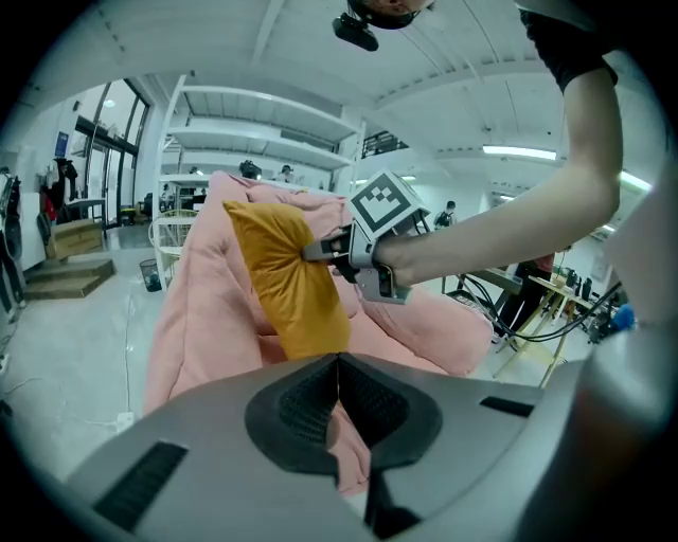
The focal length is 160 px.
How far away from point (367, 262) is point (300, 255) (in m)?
0.124

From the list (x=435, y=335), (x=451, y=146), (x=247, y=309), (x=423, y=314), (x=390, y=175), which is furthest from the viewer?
(x=451, y=146)

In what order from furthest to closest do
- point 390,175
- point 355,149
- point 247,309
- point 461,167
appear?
point 461,167 > point 355,149 > point 247,309 > point 390,175

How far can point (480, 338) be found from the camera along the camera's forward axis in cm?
30.6

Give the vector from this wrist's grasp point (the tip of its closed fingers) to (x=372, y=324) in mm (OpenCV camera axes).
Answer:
(100, 117, 393)

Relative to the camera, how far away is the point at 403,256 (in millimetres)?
182

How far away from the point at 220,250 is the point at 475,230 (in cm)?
45.0

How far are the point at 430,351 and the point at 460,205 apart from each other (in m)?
4.922

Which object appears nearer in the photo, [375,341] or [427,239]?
[427,239]

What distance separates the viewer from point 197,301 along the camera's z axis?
202 millimetres

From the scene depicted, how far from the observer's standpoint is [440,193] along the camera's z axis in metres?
3.959

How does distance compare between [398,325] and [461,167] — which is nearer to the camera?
[398,325]

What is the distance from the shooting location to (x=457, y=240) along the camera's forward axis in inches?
6.29

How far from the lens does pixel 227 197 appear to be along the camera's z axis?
37.7 centimetres

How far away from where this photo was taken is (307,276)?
260 millimetres

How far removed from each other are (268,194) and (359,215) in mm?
443

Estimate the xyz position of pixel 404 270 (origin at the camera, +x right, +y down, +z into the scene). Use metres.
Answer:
(0.081, -0.002, 0.192)

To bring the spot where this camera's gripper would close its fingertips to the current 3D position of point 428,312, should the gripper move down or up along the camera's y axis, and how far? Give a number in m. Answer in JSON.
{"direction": "down", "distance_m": 0.056}

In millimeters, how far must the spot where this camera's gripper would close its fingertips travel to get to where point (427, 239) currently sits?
148

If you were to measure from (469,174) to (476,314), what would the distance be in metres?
5.094

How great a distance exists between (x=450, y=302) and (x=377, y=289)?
0.322 meters

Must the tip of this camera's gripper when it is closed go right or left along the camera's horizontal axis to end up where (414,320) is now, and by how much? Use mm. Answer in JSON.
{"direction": "right", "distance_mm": 199}

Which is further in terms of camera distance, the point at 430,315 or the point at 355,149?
the point at 355,149

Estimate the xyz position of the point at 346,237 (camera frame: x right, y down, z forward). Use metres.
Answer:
(0.010, -0.045, 0.207)

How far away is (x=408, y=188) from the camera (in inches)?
6.31

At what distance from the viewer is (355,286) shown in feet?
1.969

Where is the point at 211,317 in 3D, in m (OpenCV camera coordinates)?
(-0.194, 0.068, 0.203)
